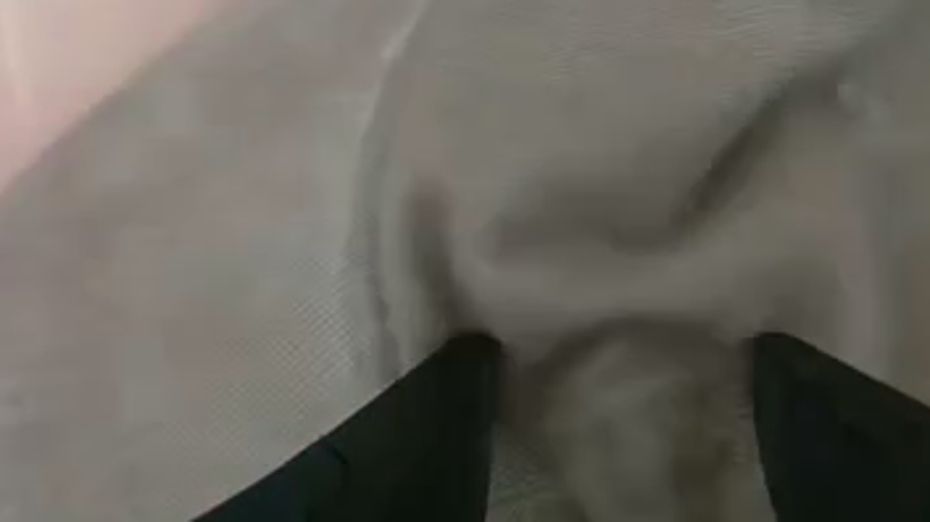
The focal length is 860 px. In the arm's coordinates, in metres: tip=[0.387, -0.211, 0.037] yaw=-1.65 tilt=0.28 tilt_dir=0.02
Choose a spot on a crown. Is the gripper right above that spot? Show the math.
Crown: at (609, 365)
Where the gripper would land: (623, 354)
Gap right in the picture ≈ -0.002 m
Gap up in the picture ≈ -0.002 m
Picture right, in the arm's axes = (cos(yaw), sin(yaw)) = (cos(-1.65), sin(-1.65)) = (-0.079, -0.997)
Picture up, in the arm's axes = (-sin(yaw), cos(yaw)) = (0.997, -0.079)
Move = gap right × picture right + gap up × picture up = -0.002 × (-0.079, -0.997) + (-0.002) × (0.997, -0.079) = (-0.002, 0.002) m
Target = tip + move = (0.387, -0.211) + (-0.002, 0.002) = (0.385, -0.209) m
Distance to move = √((-0.002)² + 0.002²) = 0.003 m
Lined up (within 0.02 m)? 0.003 < 0.02, so yes
